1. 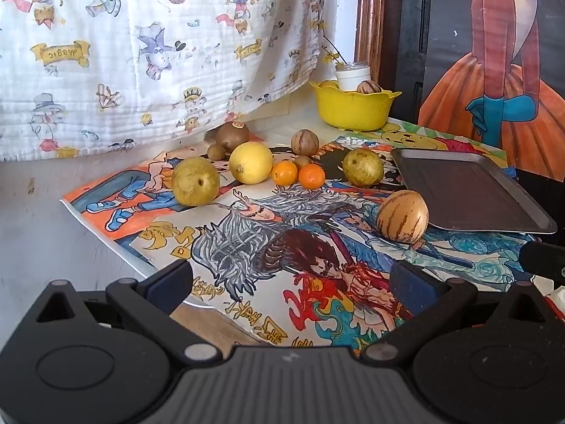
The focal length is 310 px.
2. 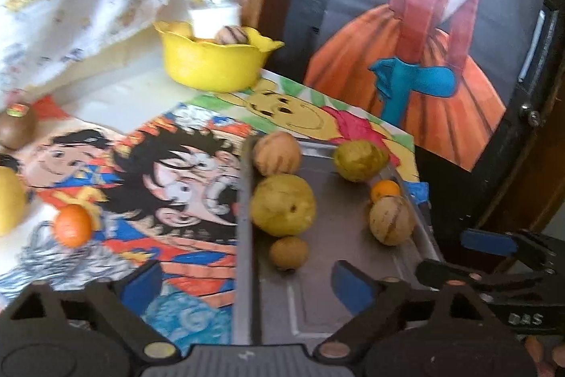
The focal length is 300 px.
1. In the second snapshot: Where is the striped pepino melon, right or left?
right
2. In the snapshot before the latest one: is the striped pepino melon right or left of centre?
right
